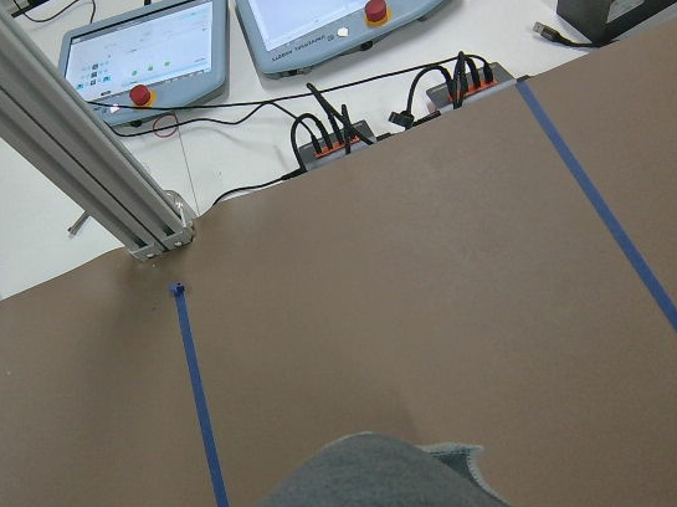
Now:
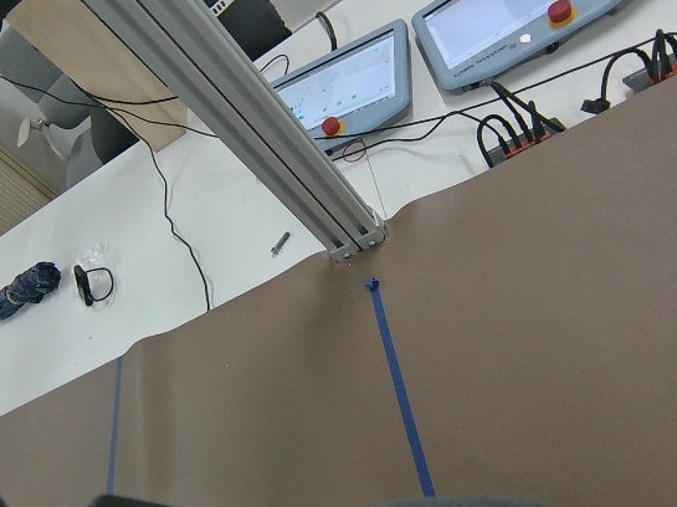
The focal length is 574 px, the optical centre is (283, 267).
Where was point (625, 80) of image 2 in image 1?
[428, 92]
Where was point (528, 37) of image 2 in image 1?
[345, 31]
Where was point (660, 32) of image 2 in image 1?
[461, 54]
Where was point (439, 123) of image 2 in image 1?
[254, 110]
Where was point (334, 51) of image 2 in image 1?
[147, 6]
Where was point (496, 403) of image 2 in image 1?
[294, 424]
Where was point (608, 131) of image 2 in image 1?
[410, 150]
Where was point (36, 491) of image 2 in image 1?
out of view
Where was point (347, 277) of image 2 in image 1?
[150, 279]
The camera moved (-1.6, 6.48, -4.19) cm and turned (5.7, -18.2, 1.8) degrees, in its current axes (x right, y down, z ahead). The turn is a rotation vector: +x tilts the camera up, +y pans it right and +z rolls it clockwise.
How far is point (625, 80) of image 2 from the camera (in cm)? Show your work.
Match in image 1: (428, 92)
Lens distortion: small
Without the rotation = (428, 92) rotated by (-5.7, 18.2, -1.8) degrees = (634, 125)
Parallax in y = 125 - 80 = 45 px
Pixels from centre = 125 - 267 = -142 px
Depth = (focal length * move down - pixels from centre * move ahead) / parallax = (574 * 6.48 - (-142) * (-4.19)) / 45 = (3719.52 - 594.98) / 45 = 3124.54 / 45 = 69.4 cm
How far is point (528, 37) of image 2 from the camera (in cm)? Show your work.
Match in image 1: (345, 31)
Lens distortion: small
Without the rotation = (345, 31) rotated by (-5.7, 18.2, -1.8) degrees = (530, 74)
Parallax in y = 74 - 37 = 37 px
Pixels from centre = 74 - 267 = -193 px
Depth = (focal length * move down - pixels from centre * move ahead) / parallax = (574 * 6.48 - (-193) * (-4.19)) / 37 = (3719.52 - 808.67) / 37 = 2910.85 / 37 = 78.7 cm
